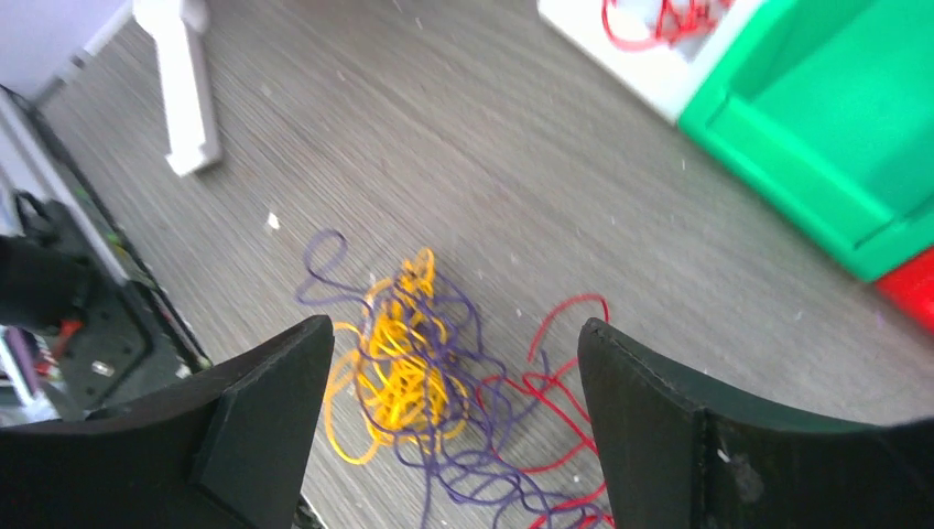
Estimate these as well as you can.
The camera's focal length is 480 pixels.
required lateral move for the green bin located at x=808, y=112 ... right
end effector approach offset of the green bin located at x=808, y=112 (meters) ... 0.16
